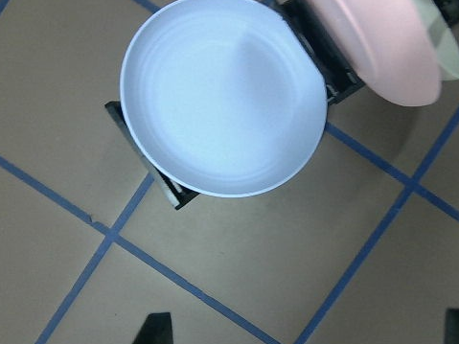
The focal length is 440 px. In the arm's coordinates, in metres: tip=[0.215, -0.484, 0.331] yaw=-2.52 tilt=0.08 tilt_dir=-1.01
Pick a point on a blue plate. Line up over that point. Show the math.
Blue plate: pixel (221, 92)
Where the gripper would land: (283, 203)
Offset right in the picture ~ -0.061 m
Offset up in the picture ~ 0.120 m
Picture right, in the arm's axes = (cos(yaw), sin(yaw)) = (cos(-2.52), sin(-2.52)) = (-0.813, -0.582)
Picture up, in the arm's axes = (-sin(yaw), cos(yaw)) = (0.582, -0.813)
Move = offset right * picture right + offset up * picture up = -0.061 * (-0.813, -0.582) + 0.120 * (0.582, -0.813) = (0.119, -0.062) m
Target = tip + move = (0.215, -0.484) + (0.119, -0.062) = (0.334, -0.546) m
Distance to move = sqrt(0.119**2 + (-0.062)**2) = 0.134 m
Already lined up (within 0.02 m)? 0.134 >= 0.02, so no
